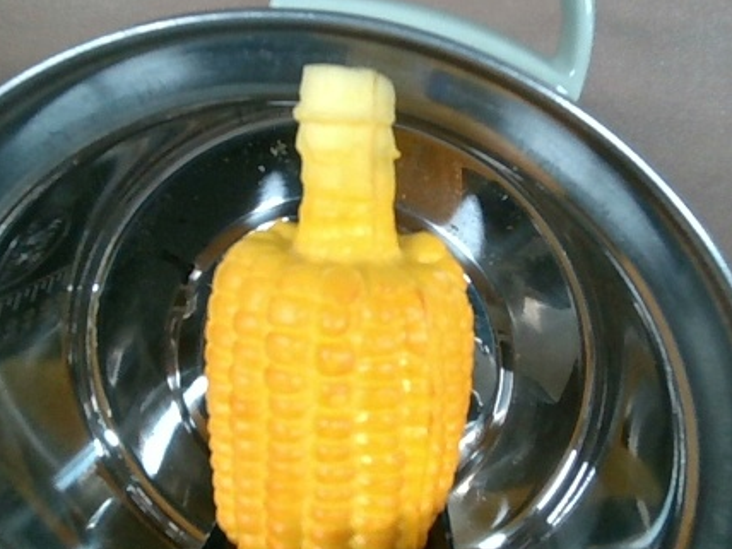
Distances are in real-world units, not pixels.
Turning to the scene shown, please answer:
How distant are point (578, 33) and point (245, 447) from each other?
0.362 feet

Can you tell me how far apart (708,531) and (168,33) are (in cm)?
17.1

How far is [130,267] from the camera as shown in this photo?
0.769 ft

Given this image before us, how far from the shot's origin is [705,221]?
0.872 feet

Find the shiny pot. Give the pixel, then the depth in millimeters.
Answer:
(4, 375), 199 millimeters

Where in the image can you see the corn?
(336,406)

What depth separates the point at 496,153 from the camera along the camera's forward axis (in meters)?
0.15

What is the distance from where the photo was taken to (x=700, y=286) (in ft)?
0.46

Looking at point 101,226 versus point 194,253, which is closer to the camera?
point 101,226

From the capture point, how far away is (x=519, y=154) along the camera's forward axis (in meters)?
0.15

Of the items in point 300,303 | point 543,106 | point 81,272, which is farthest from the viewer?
point 81,272

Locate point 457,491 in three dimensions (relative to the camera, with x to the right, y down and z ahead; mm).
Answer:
(33, 78, 235)

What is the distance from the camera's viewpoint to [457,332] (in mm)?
116

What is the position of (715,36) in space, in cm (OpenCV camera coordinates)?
(13.4, -9.1, 24.7)

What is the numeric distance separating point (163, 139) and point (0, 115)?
0.05m

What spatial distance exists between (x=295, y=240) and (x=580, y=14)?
8.1 cm

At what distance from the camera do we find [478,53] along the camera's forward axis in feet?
0.43

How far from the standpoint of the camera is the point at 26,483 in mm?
200

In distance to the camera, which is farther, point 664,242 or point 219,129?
point 219,129
